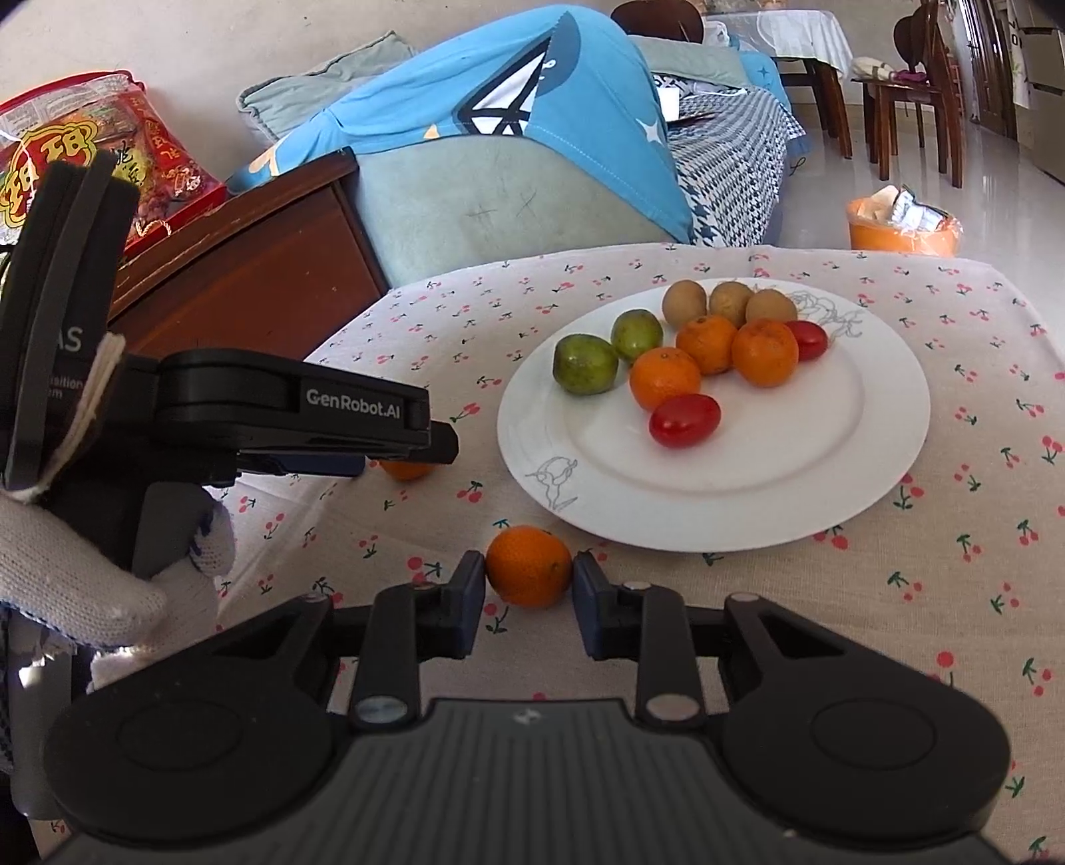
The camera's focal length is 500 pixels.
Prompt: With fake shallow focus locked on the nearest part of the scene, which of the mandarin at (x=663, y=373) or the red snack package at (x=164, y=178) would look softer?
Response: The red snack package.

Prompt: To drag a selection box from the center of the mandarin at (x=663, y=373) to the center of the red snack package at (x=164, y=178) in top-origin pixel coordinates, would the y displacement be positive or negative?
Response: Negative.

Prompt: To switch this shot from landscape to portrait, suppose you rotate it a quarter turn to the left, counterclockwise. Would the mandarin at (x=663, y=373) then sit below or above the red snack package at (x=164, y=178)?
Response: Above.

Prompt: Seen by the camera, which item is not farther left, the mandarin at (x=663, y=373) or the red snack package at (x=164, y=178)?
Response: The mandarin.

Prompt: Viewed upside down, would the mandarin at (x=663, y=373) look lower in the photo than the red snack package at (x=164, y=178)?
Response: No.

